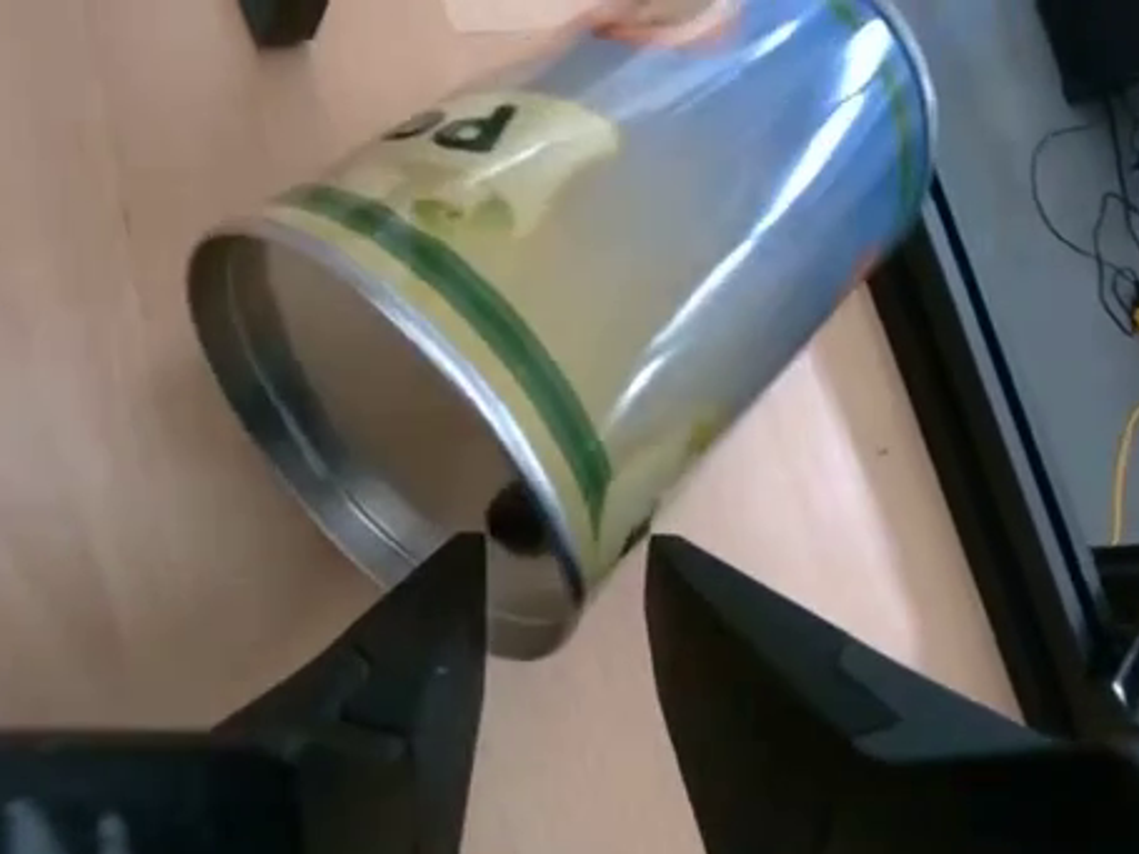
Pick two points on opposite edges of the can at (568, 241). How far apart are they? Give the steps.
Real size ≈ 5.7 cm
Opposite edges: (418, 116), (754, 397)
Size in the image = √((754 − 418)² + (397 − 116)²) = 438 px
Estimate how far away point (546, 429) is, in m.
0.085
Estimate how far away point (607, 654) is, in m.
0.157
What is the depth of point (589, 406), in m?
0.089
